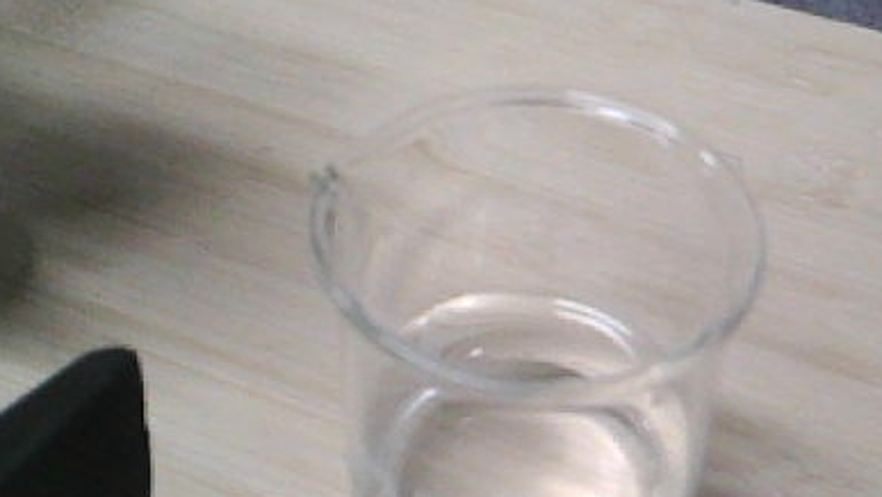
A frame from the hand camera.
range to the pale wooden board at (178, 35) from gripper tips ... 167 mm
